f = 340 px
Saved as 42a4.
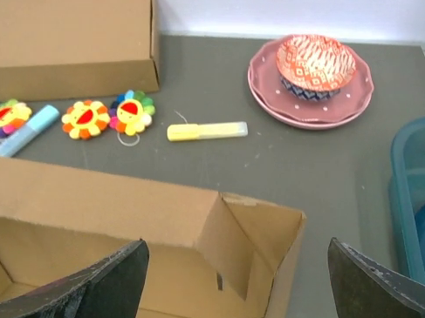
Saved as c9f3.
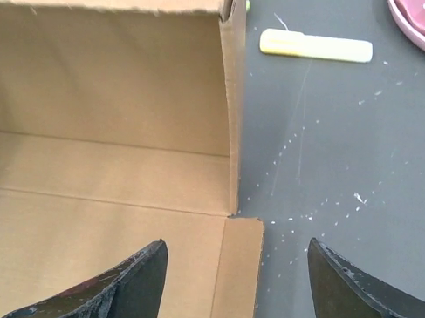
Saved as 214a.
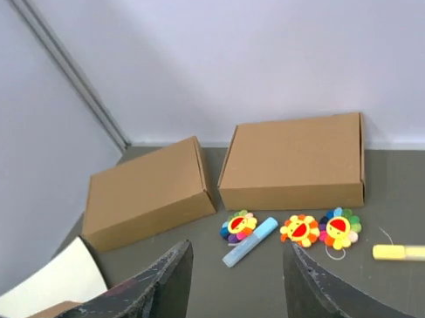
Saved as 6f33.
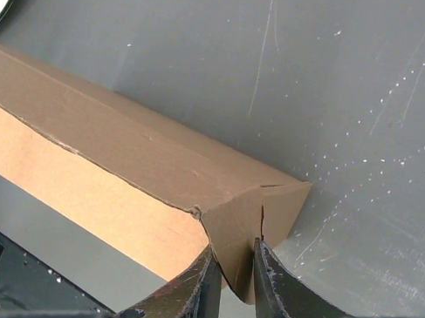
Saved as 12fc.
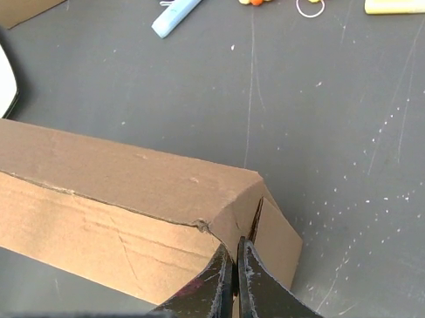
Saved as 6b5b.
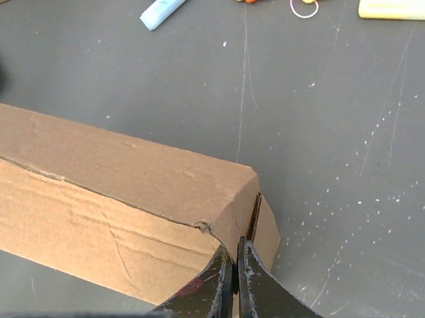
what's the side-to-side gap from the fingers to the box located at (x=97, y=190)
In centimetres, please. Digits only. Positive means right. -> -6.4
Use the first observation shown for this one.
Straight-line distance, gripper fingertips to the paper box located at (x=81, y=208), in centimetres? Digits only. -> 15.1
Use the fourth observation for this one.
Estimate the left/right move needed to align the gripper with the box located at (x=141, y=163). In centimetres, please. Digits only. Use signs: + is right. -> -4.5
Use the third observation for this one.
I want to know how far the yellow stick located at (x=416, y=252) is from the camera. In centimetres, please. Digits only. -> 50.8
